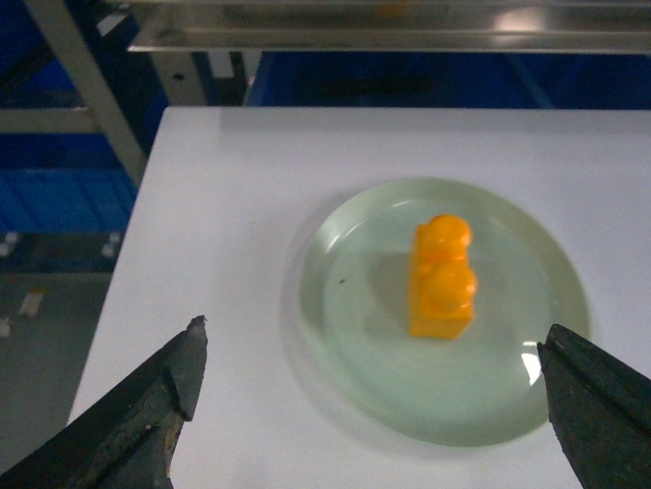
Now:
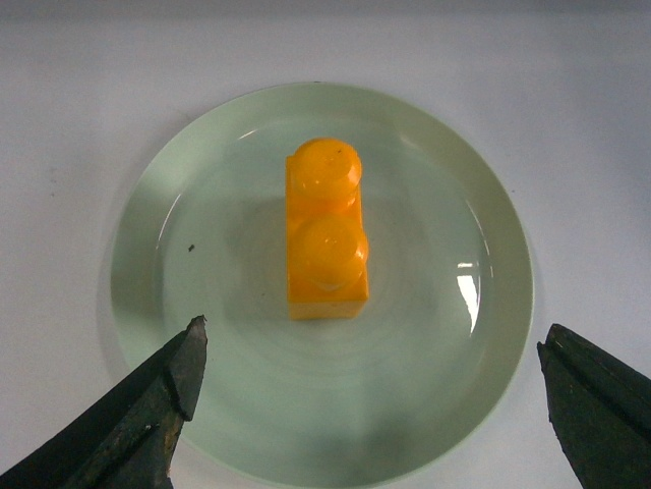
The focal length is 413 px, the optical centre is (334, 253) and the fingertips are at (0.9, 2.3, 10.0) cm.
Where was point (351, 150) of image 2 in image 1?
[465, 223]
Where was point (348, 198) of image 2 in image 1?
[460, 254]
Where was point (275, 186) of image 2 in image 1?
[399, 245]
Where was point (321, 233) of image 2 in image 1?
[448, 271]
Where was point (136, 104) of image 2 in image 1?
[307, 184]
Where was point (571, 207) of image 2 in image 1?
[622, 278]
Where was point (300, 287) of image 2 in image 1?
[427, 307]
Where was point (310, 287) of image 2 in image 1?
[435, 307]
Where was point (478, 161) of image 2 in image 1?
[549, 239]
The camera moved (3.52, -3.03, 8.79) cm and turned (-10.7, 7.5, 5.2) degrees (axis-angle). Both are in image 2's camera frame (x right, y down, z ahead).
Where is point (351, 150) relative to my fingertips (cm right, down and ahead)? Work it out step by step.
Match in image 1: (465, 223)
Lens distortion: small
Without the rotation = (465, 223) rotated by (10.7, -7.5, -5.2) degrees = (404, 136)
Disparity in x = 404 - 351 = 53 px
Pixels from centre = 404 - 334 = 70 px
Depth = (focal length × move right - pixels from centre × move ahead) / disparity = (413 × 3.52 - 70 × 8.79) / 53 = (1453.76 - 615.3) / 53 = 838.46 / 53 = 15.8 cm
Right of the camera = (x - centre x) × depth / focal length = (351 - 334) × 15.8 / 413 = 0.7 cm
Down from the camera = (y - centre y) × depth / focal length = (150 - 253) × 15.8 / 413 = -3.9 cm
Offset = (right, down, depth) - fingertips = (0.7, -3.9, 15.8) - (0.9, 2.3, 10.0) = (-0.2, -6.2, 5.8) cm
Would closing now pinch that exact spot? no
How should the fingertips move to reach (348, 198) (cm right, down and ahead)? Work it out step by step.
Match in image 1: (460, 254)
Lens distortion: small
Without the rotation = (460, 254) rotated by (10.7, -7.5, -5.2) degrees = (401, 168)
Disparity in x = 401 - 348 = 53 px
Pixels from centre = 401 - 334 = 67 px
Depth = (focal length × move right - pixels from centre × move ahead) / disparity = (413 × 3.52 - 67 × 8.79) / 53 = (1453.76 - 588.93) / 53 = 864.83 / 53 = 16.3 cm
Right of the camera = (x - centre x) × depth / focal length = (348 - 334) × 16.3 / 413 = 0.6 cm
Down from the camera = (y - centre y) × depth / focal length = (198 - 253) × 16.3 / 413 = -2.2 cm
Offset = (right, down, depth) - fingertips = (0.6, -2.2, 16.3) - (0.9, 2.3, 10.0) = (-0.3, -4.5, 6.3) cm
Would closing now pinch that exact spot? no
